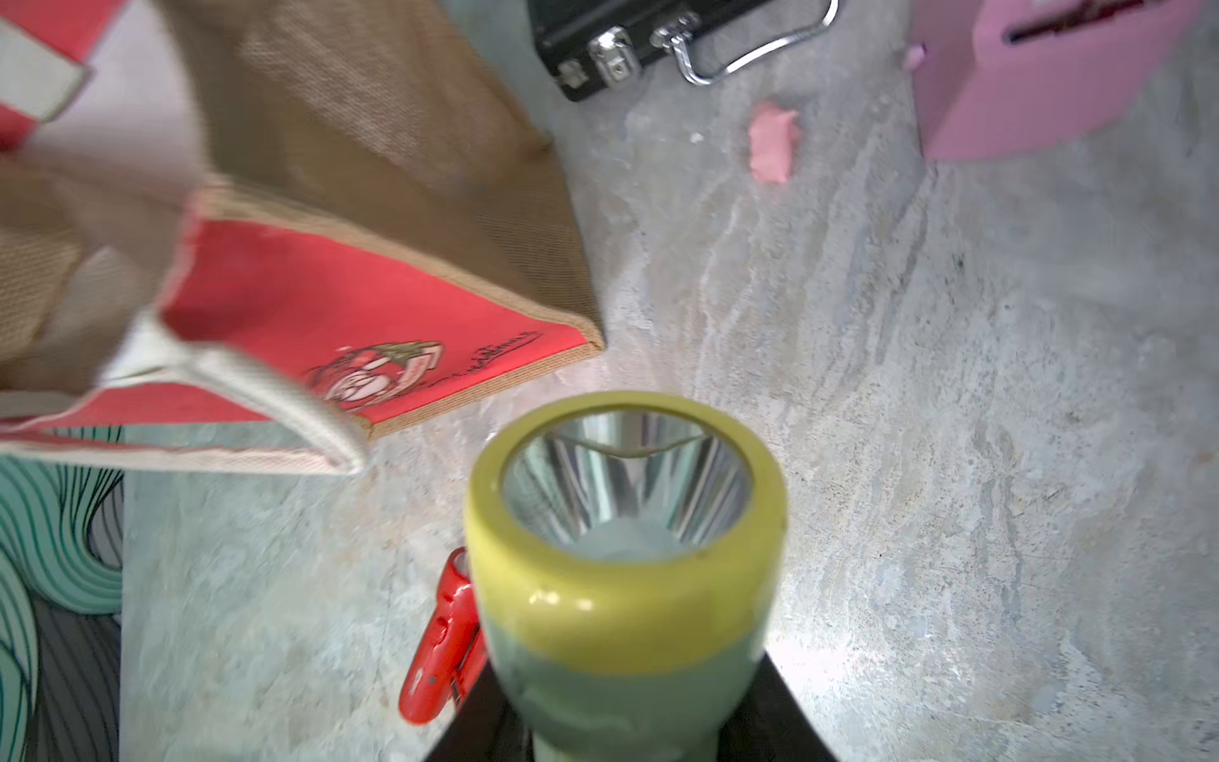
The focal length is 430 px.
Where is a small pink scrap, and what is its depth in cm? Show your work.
Pixel: (773, 147)
Endpoints: (749, 138), (794, 148)
Size in pixels = √((794 - 749)² + (148 - 138)²) = 46 px
Physical size ≈ 3.0 cm
Distance from the camera = focal length × physical size / size in pixels = 430 × 3.0 / 46 = 28.0 cm
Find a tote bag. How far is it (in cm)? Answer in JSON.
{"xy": [316, 289], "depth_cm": 17.7}
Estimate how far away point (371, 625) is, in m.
0.379
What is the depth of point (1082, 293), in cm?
24.0
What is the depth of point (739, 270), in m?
0.304
